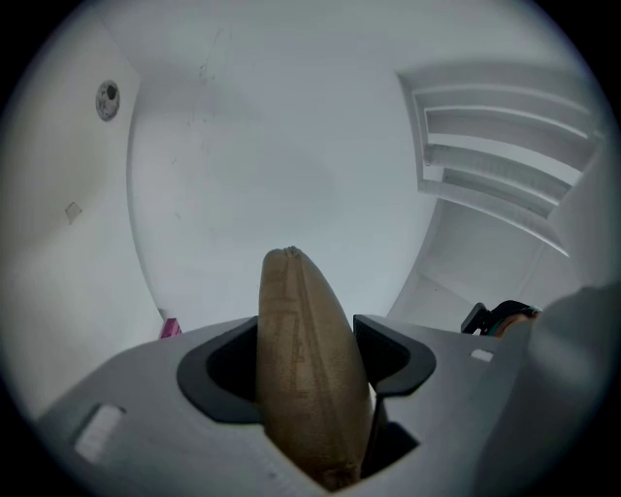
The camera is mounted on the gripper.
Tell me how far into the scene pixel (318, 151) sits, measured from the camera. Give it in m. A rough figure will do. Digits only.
0.40
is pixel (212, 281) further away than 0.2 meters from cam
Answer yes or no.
yes
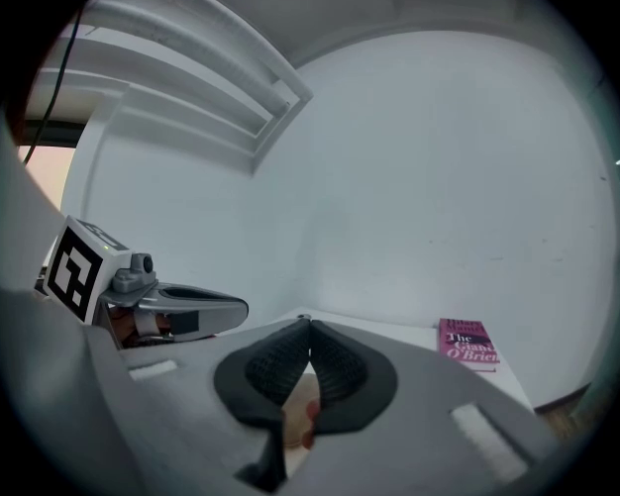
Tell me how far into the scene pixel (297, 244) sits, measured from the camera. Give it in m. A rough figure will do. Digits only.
0.78
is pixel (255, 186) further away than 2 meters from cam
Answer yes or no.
no
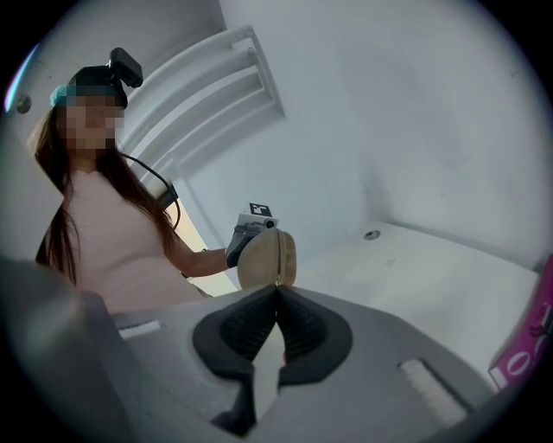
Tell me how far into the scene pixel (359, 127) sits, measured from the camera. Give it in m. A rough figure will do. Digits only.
0.36
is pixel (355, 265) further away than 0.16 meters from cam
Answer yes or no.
yes
